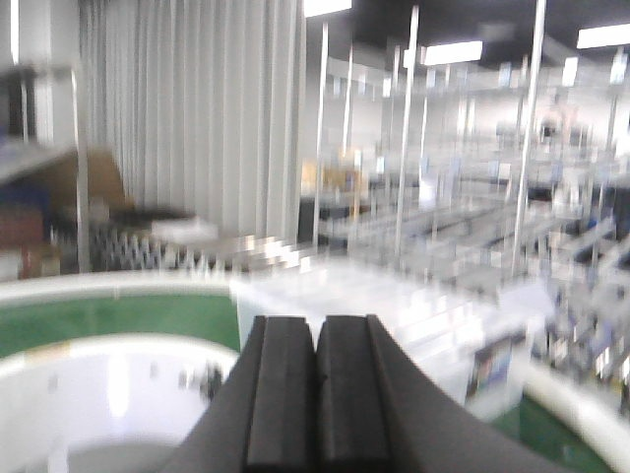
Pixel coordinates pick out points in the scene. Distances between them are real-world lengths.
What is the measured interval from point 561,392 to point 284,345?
1027mm

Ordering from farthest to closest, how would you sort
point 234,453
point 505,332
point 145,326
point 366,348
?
1. point 145,326
2. point 505,332
3. point 366,348
4. point 234,453

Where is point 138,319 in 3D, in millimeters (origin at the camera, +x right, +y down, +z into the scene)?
(-478, 268, 1337)

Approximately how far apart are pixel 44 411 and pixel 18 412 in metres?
0.056

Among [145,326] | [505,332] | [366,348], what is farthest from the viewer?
[145,326]

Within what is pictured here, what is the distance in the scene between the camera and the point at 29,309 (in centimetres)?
138.4

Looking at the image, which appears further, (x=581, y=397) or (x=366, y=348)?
(x=581, y=397)

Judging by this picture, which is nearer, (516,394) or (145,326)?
(516,394)

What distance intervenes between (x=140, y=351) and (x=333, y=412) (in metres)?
1.083

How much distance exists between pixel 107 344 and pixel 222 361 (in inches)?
10.07

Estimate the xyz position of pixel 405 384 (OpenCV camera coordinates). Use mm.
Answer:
(16, 29, 88)

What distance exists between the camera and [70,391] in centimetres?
100.8

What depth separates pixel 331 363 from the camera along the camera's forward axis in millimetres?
93

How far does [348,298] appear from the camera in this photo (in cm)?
110.2

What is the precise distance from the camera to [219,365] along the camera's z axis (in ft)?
3.387

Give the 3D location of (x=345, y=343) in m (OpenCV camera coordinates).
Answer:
(0.006, 0.025, 0.099)

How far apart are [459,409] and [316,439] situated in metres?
0.025

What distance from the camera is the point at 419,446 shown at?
0.073 m

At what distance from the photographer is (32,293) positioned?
1.460 m

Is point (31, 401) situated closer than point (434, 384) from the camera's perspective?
No

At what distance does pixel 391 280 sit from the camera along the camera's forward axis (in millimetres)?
1210

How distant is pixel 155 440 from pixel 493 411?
2.288 ft

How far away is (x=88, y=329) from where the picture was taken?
1.260 metres
